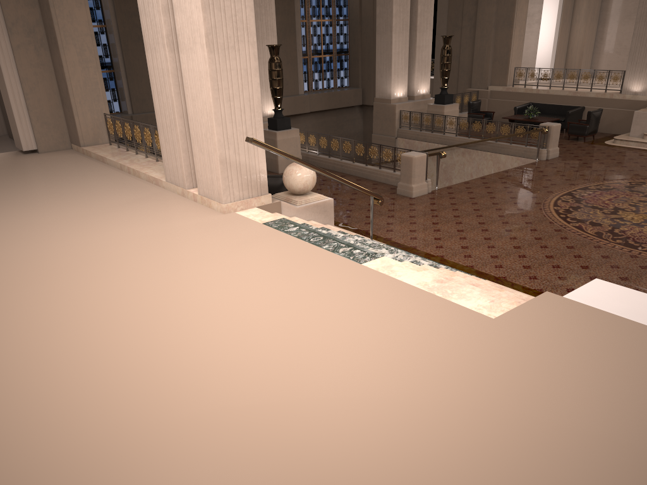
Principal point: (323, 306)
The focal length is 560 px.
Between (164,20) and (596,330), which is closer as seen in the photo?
(596,330)

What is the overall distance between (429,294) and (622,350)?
1.56 metres

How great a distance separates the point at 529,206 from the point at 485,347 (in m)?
7.17

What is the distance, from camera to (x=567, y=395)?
11.5 ft

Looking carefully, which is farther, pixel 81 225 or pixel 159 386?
pixel 81 225

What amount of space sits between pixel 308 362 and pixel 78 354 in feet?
5.65

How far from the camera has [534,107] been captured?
1675cm

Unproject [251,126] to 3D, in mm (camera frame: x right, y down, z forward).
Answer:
(-916, -2278, 7050)

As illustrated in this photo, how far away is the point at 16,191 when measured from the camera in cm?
867

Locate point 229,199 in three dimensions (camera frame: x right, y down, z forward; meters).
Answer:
(-1.22, -1.38, 7.20)

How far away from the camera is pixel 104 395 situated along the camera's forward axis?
3.66 metres

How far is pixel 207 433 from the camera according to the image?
3.28m

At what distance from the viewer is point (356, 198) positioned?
36.7 feet

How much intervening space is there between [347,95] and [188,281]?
2070 cm

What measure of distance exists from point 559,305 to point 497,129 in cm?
1122

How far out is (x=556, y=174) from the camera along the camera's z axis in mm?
12409

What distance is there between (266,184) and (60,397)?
14.9 ft

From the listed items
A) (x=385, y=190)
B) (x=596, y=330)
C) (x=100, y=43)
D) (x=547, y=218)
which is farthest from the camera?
(x=100, y=43)

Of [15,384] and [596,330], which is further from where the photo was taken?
[596,330]

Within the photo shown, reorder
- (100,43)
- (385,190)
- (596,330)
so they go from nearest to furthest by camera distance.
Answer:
(596,330) < (385,190) < (100,43)

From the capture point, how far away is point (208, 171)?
723 centimetres

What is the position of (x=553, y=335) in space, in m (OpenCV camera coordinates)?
(1.72, 0.22, 4.18)

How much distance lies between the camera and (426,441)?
316cm
